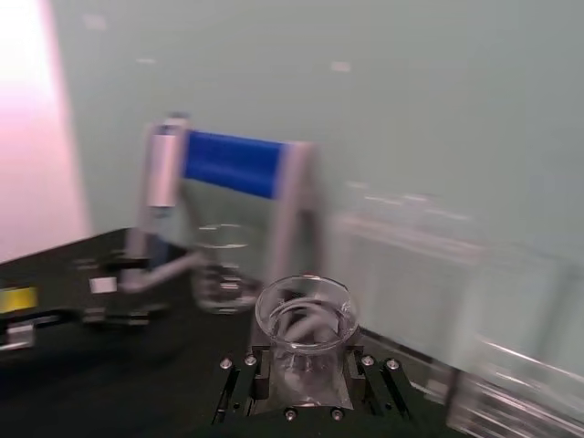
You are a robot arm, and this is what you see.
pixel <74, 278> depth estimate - 14.7 inches
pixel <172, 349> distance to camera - 18.5 inches
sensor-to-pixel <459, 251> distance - 14.7 inches
